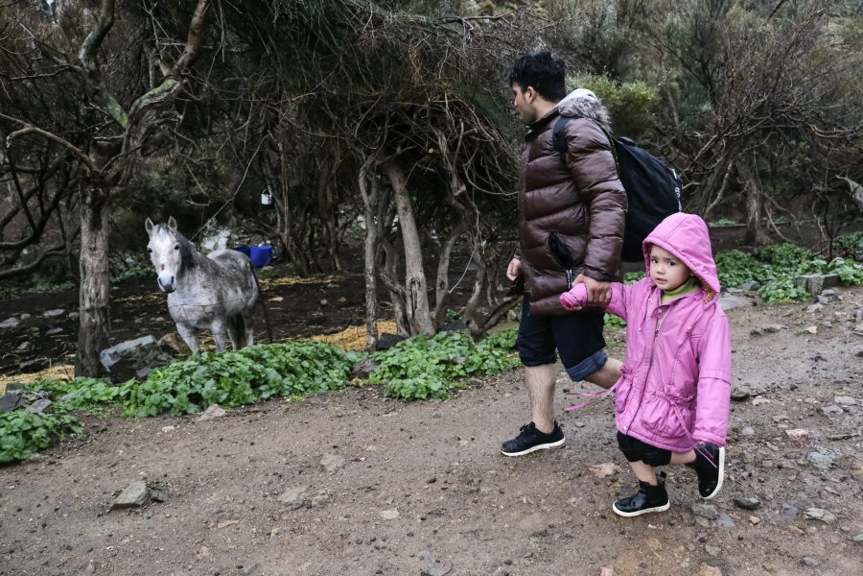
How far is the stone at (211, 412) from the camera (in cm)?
453.9
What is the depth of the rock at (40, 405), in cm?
450.4
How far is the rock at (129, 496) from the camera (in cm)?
316.2
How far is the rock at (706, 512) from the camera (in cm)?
255.7
